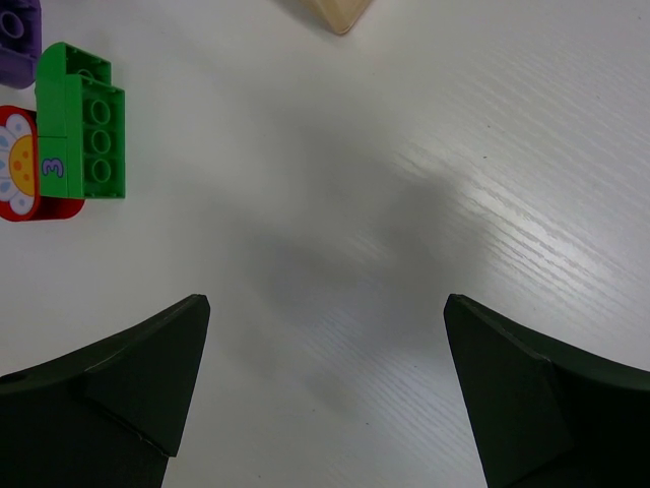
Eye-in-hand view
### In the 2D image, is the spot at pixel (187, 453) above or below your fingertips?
below

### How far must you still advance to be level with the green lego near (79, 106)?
around 11 centimeters

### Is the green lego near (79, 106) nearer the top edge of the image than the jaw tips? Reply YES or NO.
YES

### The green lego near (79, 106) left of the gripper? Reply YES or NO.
YES

